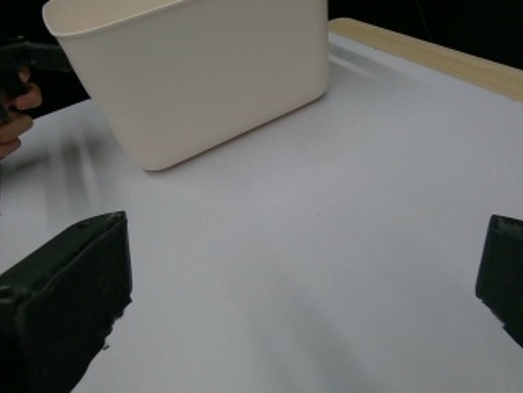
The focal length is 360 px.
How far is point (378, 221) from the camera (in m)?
0.270
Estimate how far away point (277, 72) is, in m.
0.361
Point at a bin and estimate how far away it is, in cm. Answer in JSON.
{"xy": [201, 69], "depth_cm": 32.0}
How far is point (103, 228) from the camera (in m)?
0.079
